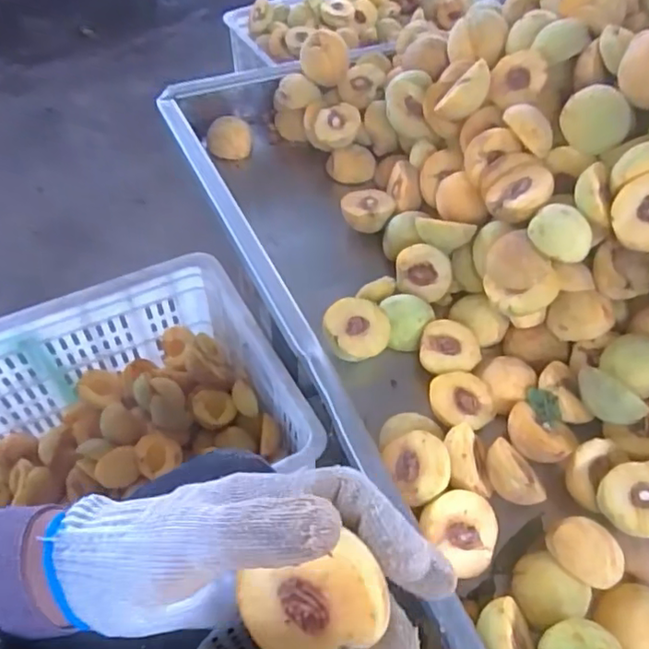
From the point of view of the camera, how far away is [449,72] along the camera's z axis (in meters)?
0.686

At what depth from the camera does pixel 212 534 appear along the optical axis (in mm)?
195

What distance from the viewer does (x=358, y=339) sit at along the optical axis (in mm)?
547

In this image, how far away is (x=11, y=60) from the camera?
1.654 meters

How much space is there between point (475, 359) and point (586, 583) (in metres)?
0.217

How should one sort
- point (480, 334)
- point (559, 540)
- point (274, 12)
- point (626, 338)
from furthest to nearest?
point (274, 12) > point (480, 334) > point (626, 338) > point (559, 540)

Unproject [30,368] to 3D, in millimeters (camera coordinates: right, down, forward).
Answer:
(-397, 66, 808)

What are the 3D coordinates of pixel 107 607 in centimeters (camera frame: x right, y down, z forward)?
(-8.8, 11.5, 22.5)

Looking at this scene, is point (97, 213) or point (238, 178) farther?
point (97, 213)

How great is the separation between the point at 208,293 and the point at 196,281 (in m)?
0.025

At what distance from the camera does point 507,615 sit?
1.238ft

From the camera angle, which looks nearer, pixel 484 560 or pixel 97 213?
pixel 484 560

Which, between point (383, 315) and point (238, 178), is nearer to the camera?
point (383, 315)

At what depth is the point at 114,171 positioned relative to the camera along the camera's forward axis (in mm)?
1344

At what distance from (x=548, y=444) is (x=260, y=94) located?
0.562 metres

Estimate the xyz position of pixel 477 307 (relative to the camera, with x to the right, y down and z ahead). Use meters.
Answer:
(0.149, -0.012, 0.581)

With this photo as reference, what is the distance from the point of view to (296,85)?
767 mm

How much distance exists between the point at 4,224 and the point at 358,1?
80.8cm

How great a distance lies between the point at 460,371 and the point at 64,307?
0.514 meters

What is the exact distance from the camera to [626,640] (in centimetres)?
38.3

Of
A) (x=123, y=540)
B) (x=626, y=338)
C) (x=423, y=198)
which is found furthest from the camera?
(x=423, y=198)

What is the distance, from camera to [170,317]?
86.7 cm

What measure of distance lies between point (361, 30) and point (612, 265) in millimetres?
820
